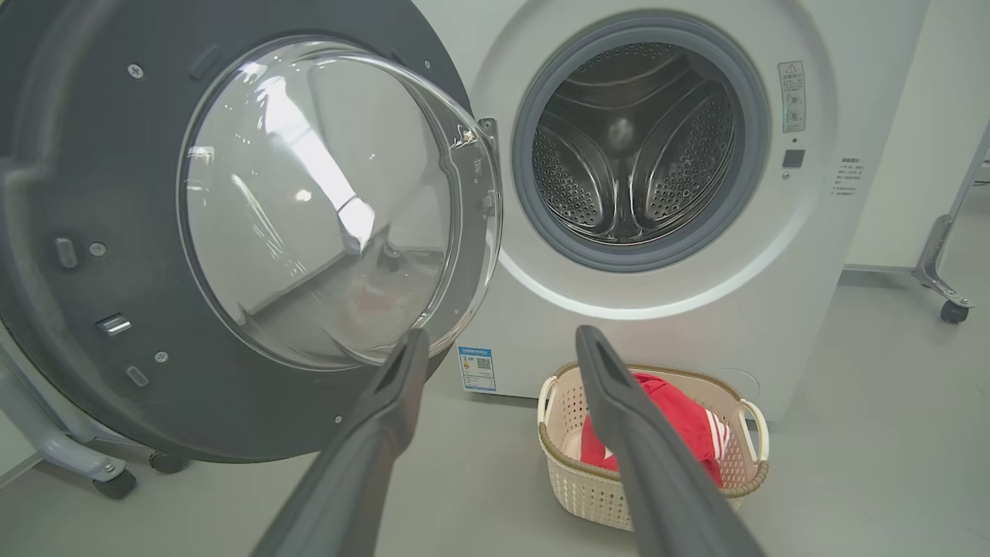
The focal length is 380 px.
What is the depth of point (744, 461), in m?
0.472
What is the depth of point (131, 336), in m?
0.217
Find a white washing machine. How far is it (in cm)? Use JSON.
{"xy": [681, 317], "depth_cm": 58.5}
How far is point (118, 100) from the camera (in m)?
0.188
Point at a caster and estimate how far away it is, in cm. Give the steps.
Location: (116, 484)
Endpoints: (100, 492), (135, 479)
Apparent span = √((135 − 100)² + (492 − 479)²) = 37 px
Real span ≈ 4.8 cm
Depth = focal length × real span / apparent span = 380 × 4.8 / 37 = 49.3 cm
